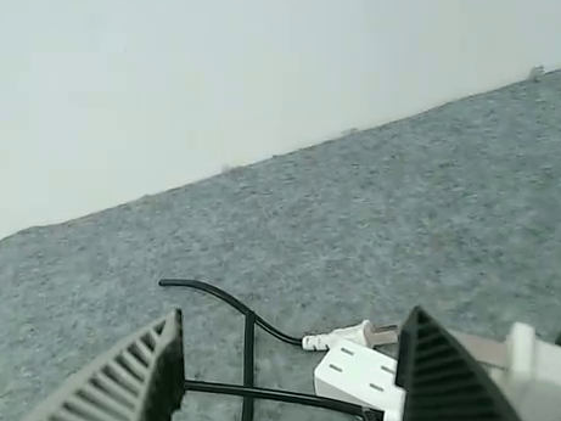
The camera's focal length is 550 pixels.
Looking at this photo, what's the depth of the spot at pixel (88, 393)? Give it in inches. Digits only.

3.6

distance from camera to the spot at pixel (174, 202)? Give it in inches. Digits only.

18.5

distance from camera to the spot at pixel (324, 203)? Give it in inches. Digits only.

16.9

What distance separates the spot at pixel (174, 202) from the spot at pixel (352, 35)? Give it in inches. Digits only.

7.9

